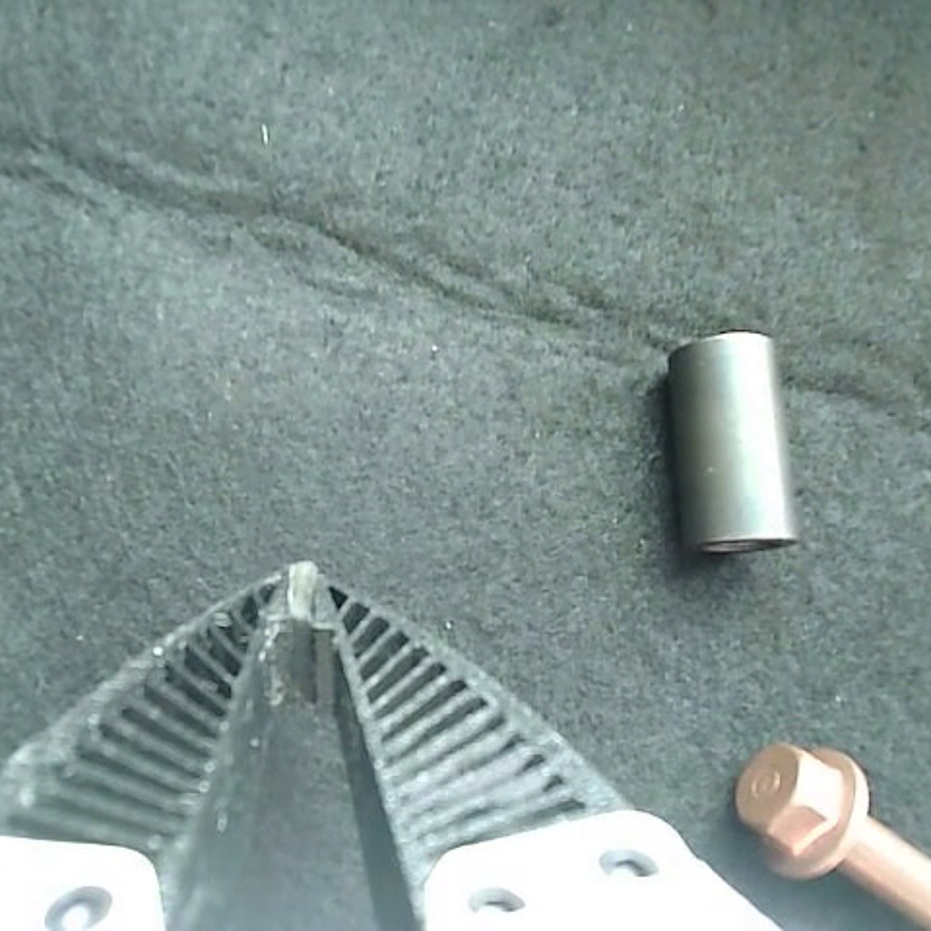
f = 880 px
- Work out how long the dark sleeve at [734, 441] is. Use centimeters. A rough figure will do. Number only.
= 3
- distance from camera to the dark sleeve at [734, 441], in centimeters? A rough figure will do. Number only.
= 13
